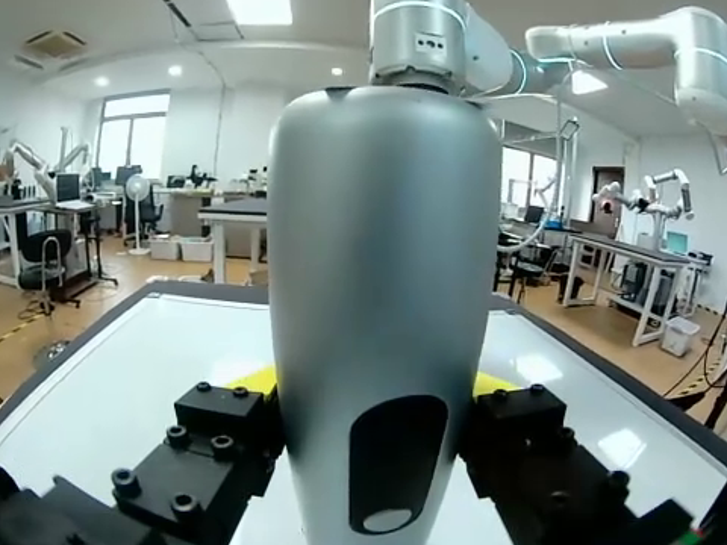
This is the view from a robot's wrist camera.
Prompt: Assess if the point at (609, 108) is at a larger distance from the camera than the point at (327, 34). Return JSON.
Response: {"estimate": true}

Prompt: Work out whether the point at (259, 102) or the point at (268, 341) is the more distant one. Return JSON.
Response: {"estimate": "point at (259, 102)"}

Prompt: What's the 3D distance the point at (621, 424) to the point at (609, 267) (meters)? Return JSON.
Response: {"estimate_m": 5.93}

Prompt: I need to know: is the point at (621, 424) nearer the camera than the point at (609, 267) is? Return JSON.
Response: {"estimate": true}

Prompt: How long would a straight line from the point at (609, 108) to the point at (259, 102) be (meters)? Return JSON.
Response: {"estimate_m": 5.41}

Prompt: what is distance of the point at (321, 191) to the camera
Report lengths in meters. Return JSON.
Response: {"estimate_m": 0.06}

